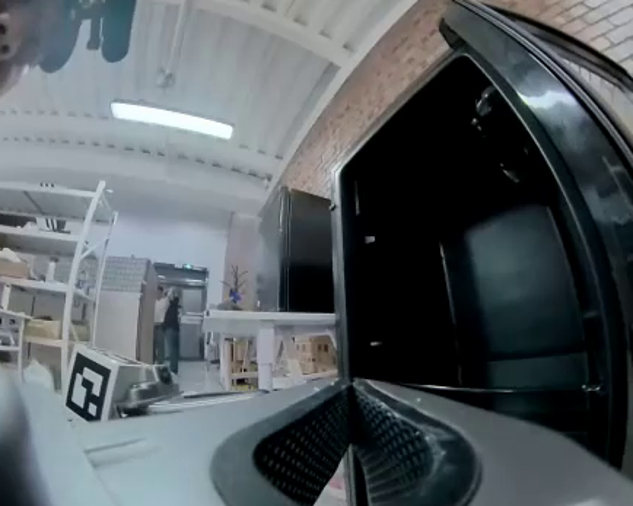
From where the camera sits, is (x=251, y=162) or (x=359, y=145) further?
(x=251, y=162)

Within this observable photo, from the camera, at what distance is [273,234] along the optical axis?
812 mm

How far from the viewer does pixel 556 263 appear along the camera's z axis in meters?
0.27

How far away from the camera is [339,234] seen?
408mm

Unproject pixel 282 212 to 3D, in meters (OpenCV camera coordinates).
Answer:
(-0.123, -0.145, 0.788)

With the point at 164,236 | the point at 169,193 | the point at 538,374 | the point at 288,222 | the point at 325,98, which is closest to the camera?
the point at 538,374

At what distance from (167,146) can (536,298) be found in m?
3.47

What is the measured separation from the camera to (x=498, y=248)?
0.39 m

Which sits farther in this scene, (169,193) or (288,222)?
(169,193)

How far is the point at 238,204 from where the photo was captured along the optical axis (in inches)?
123.04

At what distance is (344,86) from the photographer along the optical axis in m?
1.44

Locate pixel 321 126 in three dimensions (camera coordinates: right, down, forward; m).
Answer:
(0.017, -1.024, 1.679)

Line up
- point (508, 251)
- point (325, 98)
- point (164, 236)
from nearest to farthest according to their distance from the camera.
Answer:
point (508, 251) < point (325, 98) < point (164, 236)

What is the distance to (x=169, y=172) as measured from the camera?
8.435ft

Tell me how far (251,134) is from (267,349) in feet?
8.70

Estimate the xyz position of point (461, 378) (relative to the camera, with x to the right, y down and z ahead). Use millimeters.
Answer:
(334, 294, 396)

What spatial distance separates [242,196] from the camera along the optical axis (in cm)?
299.0

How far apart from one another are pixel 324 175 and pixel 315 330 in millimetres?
1134

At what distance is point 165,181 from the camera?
2.53 meters

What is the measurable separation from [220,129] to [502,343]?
244.2 centimetres

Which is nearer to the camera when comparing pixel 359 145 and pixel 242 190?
pixel 359 145

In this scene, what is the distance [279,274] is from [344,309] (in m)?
0.39

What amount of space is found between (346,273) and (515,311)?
0.36 metres
